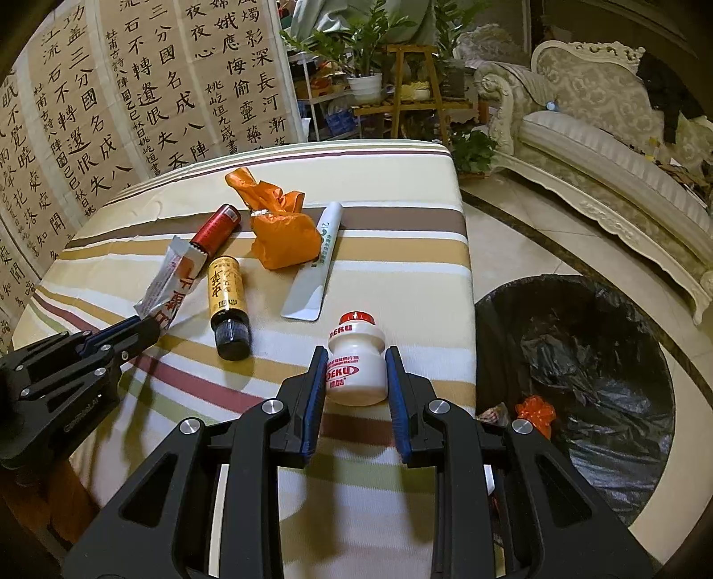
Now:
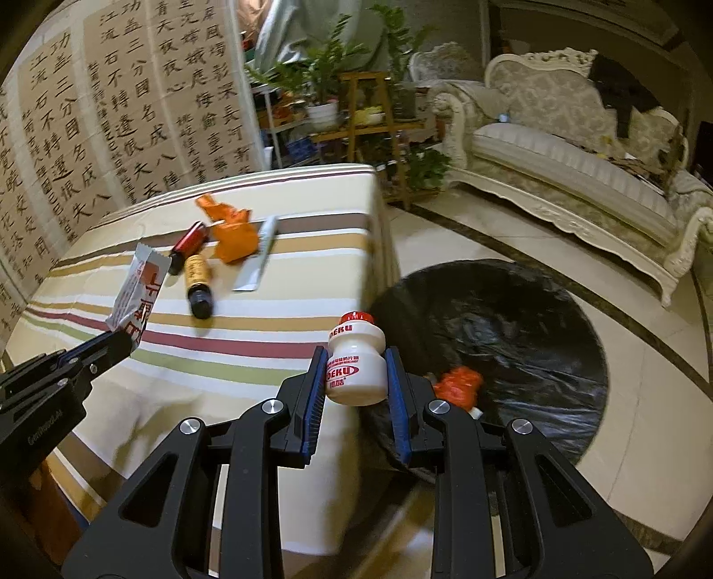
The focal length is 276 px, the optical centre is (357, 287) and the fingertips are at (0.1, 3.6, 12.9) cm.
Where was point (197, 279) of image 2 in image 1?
[225, 299]
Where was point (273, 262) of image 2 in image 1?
[342, 275]
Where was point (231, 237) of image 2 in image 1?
[279, 237]
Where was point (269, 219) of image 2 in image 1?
[331, 207]
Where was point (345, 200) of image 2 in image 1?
[427, 189]
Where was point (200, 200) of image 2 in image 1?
[232, 176]
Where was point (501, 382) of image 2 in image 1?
[576, 420]
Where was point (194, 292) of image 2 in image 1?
[221, 323]
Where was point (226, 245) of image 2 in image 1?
[271, 247]
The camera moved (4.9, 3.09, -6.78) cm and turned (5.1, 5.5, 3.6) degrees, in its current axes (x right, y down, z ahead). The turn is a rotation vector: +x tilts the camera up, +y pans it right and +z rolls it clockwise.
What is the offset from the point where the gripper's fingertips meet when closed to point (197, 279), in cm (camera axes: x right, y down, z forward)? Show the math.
Match in image 1: (225, 299)
Lens distortion: large, but it has little effect on this depth
Corrected for the turn = (225, 299) rotated by (-5.1, -5.5, -3.6) degrees = (191, 335)
Parallax in y = 335 − 279 = 56 px
Pixels from centre = 335 − 287 = 48 px
Depth = (focal length × move down − pixels from centre × move ahead) ÷ parallax = (276 × 3.09 − 48 × (-6.78)) ÷ 56 = (852.84 − (-325.44)) ÷ 56 = 1178.28 ÷ 56 = 21.0 cm
Right of the camera ≈ -13.9 cm
Down from the camera ≈ -0.7 cm
From the fingertips = (right, down, depth) − fingertips = (-13.9, -0.7, 21.0) − (0.1, 3.6, 12.9) = (-14.0, -4.3, 8.1) cm
Between the fingers? no
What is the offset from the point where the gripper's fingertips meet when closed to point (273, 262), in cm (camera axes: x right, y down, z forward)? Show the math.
Match in image 1: (342, 275)
Lens distortion: too large to triangulate
Estimated depth ≈ 23.8 cm
Right of the camera ≈ -7.5 cm
Down from the camera ≈ -2.2 cm
From the fingertips = (right, down, depth) − fingertips = (-7.5, -2.2, 23.8) − (0.1, 3.6, 12.9) = (-7.6, -5.8, 10.9) cm
Between the fingers? no
